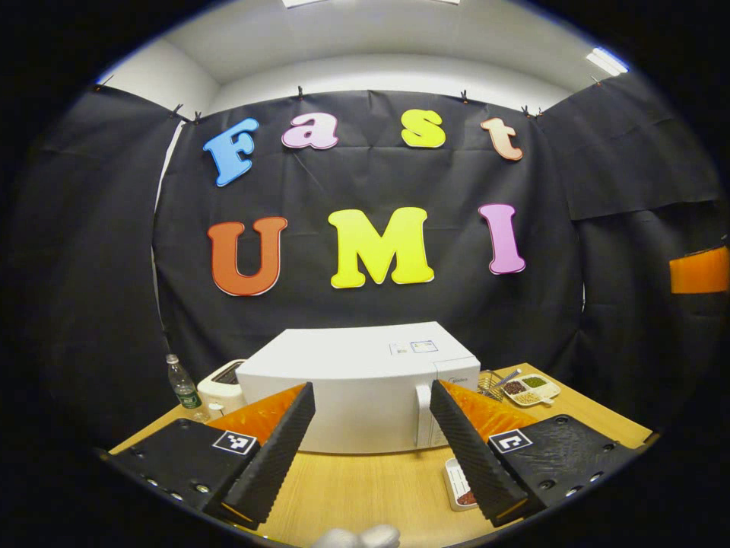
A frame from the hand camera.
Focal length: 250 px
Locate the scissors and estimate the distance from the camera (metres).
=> Not found.
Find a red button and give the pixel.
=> Not in the image.
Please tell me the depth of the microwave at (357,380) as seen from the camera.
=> About 0.318 meters.
